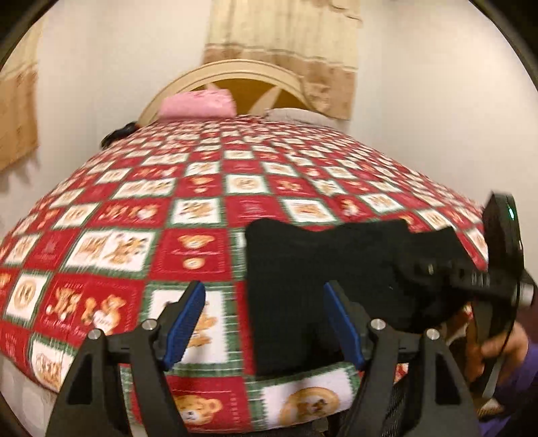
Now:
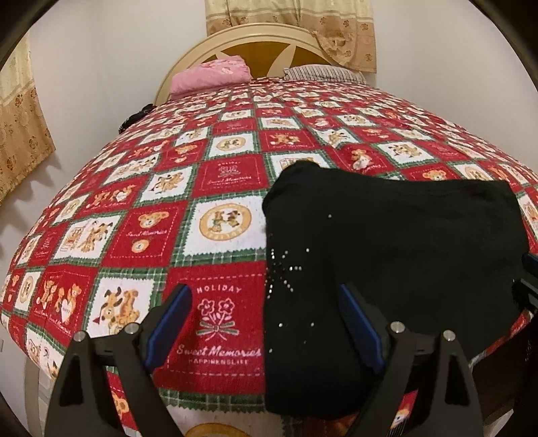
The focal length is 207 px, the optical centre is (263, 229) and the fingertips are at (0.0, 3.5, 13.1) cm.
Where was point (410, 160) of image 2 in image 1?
[386, 209]
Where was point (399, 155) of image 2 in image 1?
[377, 205]
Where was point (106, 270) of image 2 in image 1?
[158, 283]
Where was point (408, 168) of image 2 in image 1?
[385, 215]
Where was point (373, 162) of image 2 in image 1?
[360, 210]
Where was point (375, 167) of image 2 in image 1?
[361, 214]
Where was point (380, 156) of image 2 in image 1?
[364, 205]
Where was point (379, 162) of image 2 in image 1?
[363, 211]
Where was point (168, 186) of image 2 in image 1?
[200, 213]
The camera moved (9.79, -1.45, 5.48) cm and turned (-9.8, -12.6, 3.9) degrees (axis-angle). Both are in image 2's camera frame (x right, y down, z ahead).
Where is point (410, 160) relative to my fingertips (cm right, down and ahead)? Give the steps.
Same point in image 1: (386, 209)
Lens distortion: too large to triangulate
Depth ≈ 22.1 cm
Right of the camera ≈ 20.4 cm
Down from the camera ≈ -9.7 cm
Offset = (right, down, depth) − fingertips = (20.4, -9.7, 22.1) − (0.0, 3.5, 13.1) = (20.4, -13.2, 9.0) cm
Between the fingers? no
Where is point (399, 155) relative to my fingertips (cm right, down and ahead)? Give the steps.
Same point in image 1: (377, 205)
Lens distortion: too large to triangulate
Depth ≈ 23.8 cm
Right of the camera ≈ 19.7 cm
Down from the camera ≈ -10.9 cm
Offset = (right, down, depth) − fingertips = (19.7, -10.9, 23.8) − (0.0, 3.5, 13.1) = (19.7, -14.4, 10.7) cm
Between the fingers? no
